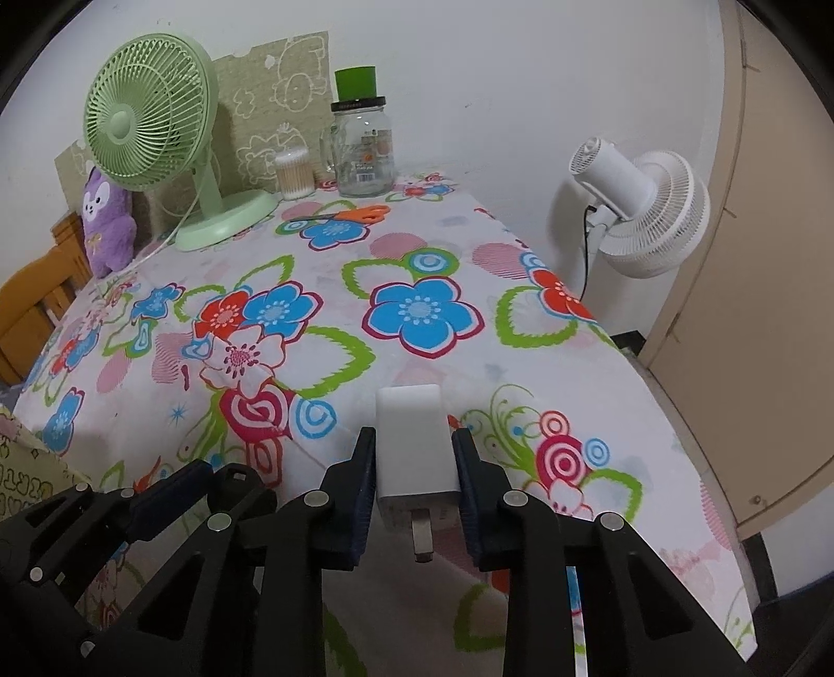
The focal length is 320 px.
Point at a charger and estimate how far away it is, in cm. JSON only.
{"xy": [418, 490], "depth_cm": 8.9}
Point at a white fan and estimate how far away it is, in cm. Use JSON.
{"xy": [650, 220], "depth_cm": 40.8}
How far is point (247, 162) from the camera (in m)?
0.415
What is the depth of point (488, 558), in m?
0.063
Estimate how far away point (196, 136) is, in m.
0.227
